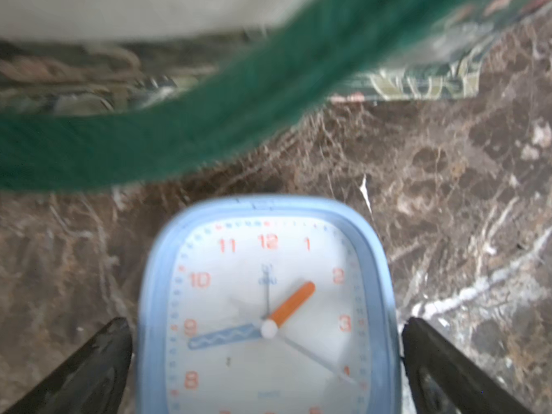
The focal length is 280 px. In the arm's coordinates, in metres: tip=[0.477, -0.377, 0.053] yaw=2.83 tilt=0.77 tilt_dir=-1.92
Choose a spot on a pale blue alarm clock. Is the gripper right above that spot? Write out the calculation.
Pale blue alarm clock: pixel (267, 339)
Spot straight below the gripper: (268, 332)
Error right in the picture ≈ 0.000 m
Error up in the picture ≈ -0.002 m
Picture right, in the arm's axes = (cos(yaw), sin(yaw)) = (cos(2.83), sin(2.83)) = (-0.952, 0.307)
Picture up, in the arm's axes = (-sin(yaw), cos(yaw)) = (-0.307, -0.952)
Move = error right × picture right + error up × picture up = 0.000 × (-0.952, 0.307) + (-0.002) × (-0.307, -0.952) = (0.001, 0.002) m
Target = tip + move = (0.477, -0.377) + (0.001, 0.002) = (0.478, -0.375) m
Distance to move = √(0.001² + 0.002²) = 0.002 m
Lined up (within 0.02 m)? 0.002 < 0.02, so yes
